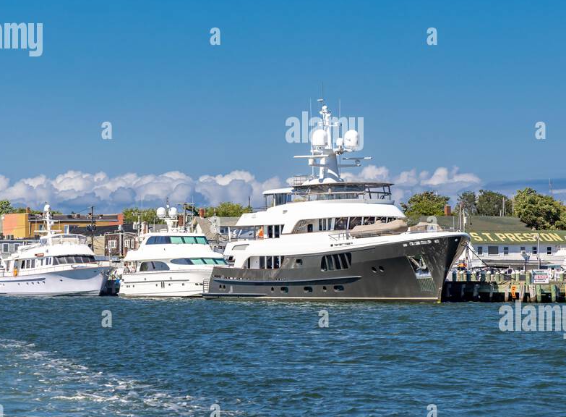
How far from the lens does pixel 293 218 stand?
6383 centimetres

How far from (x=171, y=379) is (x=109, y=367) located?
14.2ft

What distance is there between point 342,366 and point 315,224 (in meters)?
32.2

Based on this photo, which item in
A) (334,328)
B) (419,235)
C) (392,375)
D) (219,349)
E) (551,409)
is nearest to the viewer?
(551,409)

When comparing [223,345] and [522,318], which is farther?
[522,318]

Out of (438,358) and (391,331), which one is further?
(391,331)

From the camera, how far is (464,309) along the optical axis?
58.0 meters

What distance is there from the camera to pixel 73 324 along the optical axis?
52.8 meters

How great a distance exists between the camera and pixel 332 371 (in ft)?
97.8

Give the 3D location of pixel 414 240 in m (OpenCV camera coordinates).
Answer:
(7.57, 1.86, 56.99)

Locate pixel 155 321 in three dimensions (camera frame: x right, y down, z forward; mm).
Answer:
(-6804, 6019, 53549)

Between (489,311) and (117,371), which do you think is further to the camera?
(489,311)

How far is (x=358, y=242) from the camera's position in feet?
193

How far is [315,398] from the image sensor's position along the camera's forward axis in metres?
24.4

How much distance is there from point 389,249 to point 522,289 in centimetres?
1460

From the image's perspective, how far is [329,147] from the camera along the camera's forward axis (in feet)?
230

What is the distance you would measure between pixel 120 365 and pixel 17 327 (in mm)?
20015

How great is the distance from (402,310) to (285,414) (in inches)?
1287

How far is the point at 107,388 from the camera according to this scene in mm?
27206

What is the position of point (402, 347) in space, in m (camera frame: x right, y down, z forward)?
(4.32, 5.01, 36.01)

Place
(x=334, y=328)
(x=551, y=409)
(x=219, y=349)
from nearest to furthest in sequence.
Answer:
(x=551, y=409) → (x=219, y=349) → (x=334, y=328)

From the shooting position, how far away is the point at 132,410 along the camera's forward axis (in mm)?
23263

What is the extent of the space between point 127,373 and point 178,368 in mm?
1652
